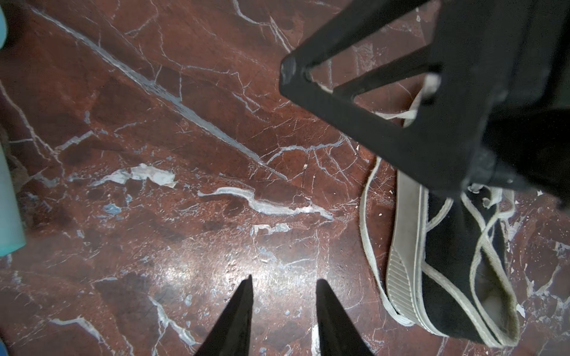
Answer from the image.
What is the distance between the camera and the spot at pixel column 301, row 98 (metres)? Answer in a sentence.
The spot at pixel column 301, row 98 sits about 0.089 m away.
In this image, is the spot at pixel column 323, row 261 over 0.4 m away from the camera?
no
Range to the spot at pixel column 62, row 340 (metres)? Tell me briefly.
Estimated at 0.147 m.
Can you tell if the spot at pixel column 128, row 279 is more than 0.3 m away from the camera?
no
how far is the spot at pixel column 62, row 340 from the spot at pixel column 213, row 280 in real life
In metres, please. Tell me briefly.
Looks like 0.109 m.
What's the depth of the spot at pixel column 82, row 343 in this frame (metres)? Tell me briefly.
Maybe 0.150 m.
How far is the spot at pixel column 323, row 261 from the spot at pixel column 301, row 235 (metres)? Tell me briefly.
Around 0.035 m, point to point.
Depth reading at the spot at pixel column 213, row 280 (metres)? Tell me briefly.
Roughly 0.173 m.
